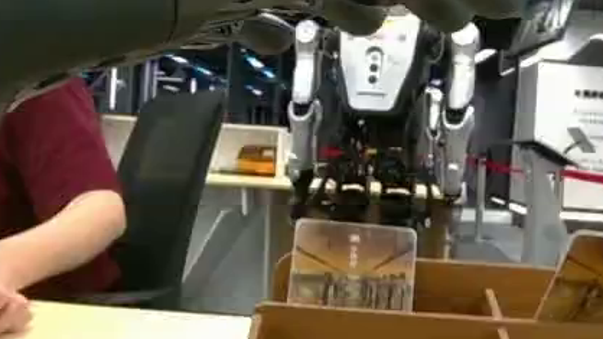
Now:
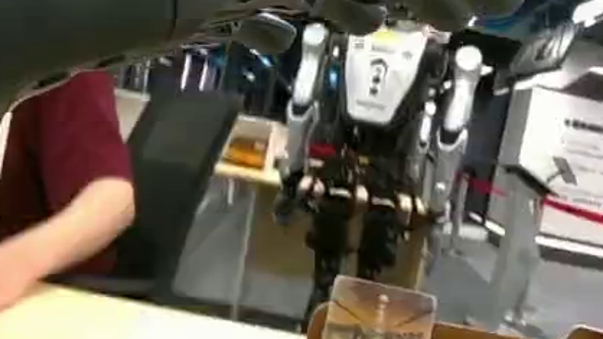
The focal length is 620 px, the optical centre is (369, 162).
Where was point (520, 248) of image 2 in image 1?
[545, 224]
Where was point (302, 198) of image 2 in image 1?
[315, 198]
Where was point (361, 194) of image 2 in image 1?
[374, 186]
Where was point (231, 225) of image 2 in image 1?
[250, 239]
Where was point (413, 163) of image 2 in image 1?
[424, 151]
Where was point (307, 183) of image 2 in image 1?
[319, 183]
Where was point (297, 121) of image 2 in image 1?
[301, 121]
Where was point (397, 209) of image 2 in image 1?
[412, 197]
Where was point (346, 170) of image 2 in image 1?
[356, 165]
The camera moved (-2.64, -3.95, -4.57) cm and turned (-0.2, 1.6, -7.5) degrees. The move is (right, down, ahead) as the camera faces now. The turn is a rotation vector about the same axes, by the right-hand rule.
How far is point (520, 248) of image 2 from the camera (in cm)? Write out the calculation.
Same point in image 1: (545, 224)
Lens distortion: small
Corrected for the turn = (545, 224) rotated by (0.2, -1.6, 7.5) degrees = (517, 243)
Disparity in y = 243 − 248 = -5 px, too small to triangulate
Estimated depth ≈ 379.2 cm
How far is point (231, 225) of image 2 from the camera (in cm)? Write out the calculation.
Same point in image 1: (250, 239)
Lens distortion: small
Corrected for the turn = (250, 239) rotated by (0.2, -1.6, 7.5) degrees = (223, 220)
Disparity in x = 223 − 231 = -8 px, too small to triangulate
Estimated depth ≈ 329.6 cm
